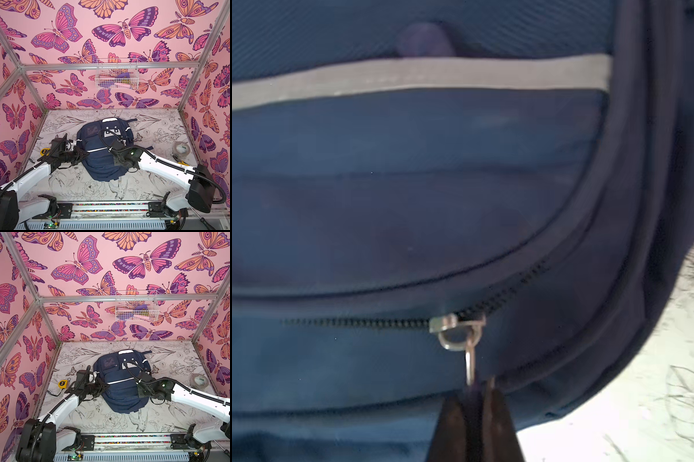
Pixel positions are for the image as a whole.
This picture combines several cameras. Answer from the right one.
- What's the range from the camera to the spot at pixel [592, 402]?
- The depth is 230 mm.
- Which sits in front relative to the camera, the spot at pixel [498, 446] or the spot at pixel [616, 441]?
- The spot at pixel [498, 446], it seems.
- How far away from the viewer does the spot at pixel [493, 406] sit?
- I'd say 88 mm.
- Taking depth into account, what's the distance between the spot at pixel [616, 441] and the spot at pixel [493, 406]?
- Straight line: 179 mm.
- How much is the distance from the spot at pixel [498, 446] to the spot at pixel [288, 22]?
- Close to 124 mm.
- Work out how far the spot at pixel [308, 23] is from the spot at pixel [245, 35].
- Roughly 21 mm in a straight line.
- How far off is the spot at pixel [245, 35] from whoever took this picture?
- Its depth is about 120 mm.
